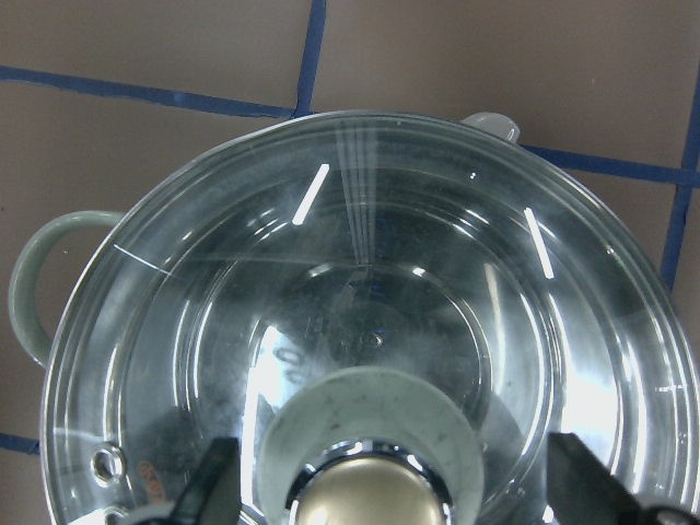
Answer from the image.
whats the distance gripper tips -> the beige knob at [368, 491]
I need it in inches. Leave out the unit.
1.4

